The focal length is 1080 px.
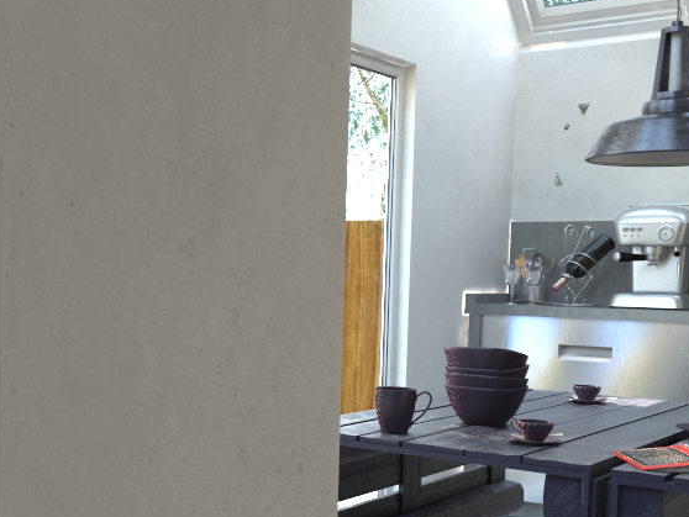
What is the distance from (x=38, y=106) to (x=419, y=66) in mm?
4651

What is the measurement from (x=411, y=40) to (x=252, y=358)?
14.6 feet

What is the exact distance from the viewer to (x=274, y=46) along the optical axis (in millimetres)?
815

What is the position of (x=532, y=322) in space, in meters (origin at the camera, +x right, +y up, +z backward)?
(0.88, -0.32, -5.51)

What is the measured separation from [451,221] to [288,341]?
470 cm

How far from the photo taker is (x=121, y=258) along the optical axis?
665 mm

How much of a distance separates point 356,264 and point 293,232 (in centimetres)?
401

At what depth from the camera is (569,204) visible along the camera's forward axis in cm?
601

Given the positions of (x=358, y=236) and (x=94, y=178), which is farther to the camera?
(x=358, y=236)

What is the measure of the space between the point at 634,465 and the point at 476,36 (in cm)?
358

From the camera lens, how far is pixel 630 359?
529cm

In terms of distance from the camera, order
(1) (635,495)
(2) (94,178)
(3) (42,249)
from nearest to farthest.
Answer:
(3) (42,249) < (2) (94,178) < (1) (635,495)

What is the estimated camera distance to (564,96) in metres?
6.04

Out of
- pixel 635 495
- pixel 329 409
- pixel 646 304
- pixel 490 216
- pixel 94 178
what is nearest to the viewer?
pixel 94 178

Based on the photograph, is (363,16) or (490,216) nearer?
(363,16)

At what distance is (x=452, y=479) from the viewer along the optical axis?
3722 mm

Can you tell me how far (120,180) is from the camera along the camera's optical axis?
663 mm

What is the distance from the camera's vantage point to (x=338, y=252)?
0.90 m

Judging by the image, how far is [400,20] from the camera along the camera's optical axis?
16.4 feet

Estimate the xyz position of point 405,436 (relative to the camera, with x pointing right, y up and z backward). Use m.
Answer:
(0.14, -0.44, -2.72)

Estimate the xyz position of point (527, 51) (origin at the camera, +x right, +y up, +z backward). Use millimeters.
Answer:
(933, 1072, -6154)

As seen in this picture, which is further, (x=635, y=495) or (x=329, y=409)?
(x=635, y=495)

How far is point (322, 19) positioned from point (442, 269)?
4.59m
